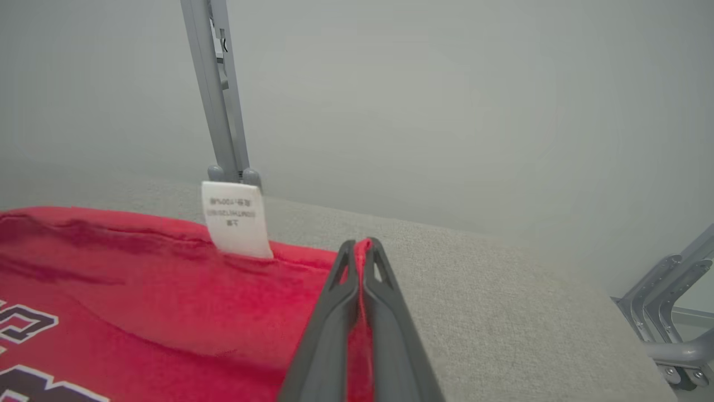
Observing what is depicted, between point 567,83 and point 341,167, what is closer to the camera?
point 567,83

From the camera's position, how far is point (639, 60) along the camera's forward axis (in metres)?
0.379

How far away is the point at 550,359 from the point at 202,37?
646 mm

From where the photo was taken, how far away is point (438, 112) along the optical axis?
475mm

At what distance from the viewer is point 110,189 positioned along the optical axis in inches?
12.04

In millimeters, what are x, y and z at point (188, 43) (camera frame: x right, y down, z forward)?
(-297, -315, 472)

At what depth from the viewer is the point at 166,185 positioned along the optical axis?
0.329 m

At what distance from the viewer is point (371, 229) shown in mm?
303

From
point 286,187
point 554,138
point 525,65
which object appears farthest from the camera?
point 286,187

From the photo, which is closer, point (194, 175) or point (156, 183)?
point (156, 183)

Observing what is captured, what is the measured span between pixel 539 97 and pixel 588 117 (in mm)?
90

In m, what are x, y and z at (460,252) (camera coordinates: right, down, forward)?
(0.108, 0.031, 0.288)

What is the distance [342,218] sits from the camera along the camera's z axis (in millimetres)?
315

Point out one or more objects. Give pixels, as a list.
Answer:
- white label (237, 220)

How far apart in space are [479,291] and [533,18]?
15.89 inches

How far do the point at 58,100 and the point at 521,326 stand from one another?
0.925m

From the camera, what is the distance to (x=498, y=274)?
26.6 cm

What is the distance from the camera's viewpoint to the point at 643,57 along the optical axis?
37.6 centimetres
